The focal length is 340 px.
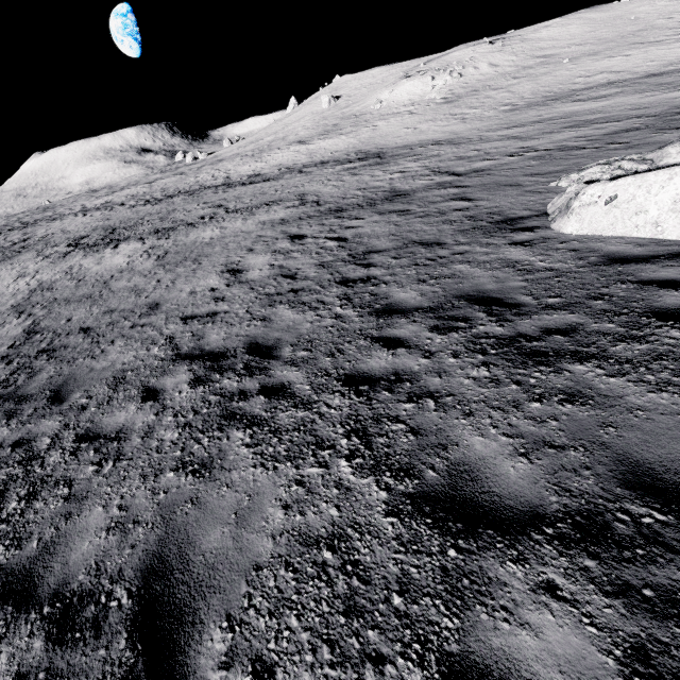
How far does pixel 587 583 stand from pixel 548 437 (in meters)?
1.26

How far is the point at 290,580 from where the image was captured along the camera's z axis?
2.61 metres

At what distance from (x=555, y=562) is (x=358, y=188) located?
61.9ft

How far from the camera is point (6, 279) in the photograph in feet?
61.4

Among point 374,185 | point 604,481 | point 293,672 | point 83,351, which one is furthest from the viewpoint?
point 374,185

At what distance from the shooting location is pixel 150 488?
383 centimetres

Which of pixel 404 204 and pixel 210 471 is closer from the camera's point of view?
pixel 210 471

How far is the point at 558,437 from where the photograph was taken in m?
3.14

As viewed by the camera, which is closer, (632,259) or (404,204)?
(632,259)

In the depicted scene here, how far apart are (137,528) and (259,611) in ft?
5.58

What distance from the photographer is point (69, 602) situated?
2.88 m

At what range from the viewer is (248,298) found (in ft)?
29.3

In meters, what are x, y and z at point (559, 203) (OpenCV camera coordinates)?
(5.76, -3.59, 8.93)

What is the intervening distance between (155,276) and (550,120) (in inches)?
1068

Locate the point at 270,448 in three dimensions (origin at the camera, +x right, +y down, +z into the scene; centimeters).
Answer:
(-80, 126, 392)

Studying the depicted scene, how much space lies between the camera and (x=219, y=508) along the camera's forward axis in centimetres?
336

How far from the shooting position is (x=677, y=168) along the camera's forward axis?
632 cm

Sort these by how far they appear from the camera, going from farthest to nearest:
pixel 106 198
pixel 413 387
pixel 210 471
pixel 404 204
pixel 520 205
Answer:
pixel 106 198
pixel 404 204
pixel 520 205
pixel 413 387
pixel 210 471

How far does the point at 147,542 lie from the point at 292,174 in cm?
3126

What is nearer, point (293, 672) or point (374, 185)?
point (293, 672)

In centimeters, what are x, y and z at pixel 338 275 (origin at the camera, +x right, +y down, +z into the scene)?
(-4, -166, 880)

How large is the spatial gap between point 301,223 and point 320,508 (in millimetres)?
13514

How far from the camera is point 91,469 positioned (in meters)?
4.38
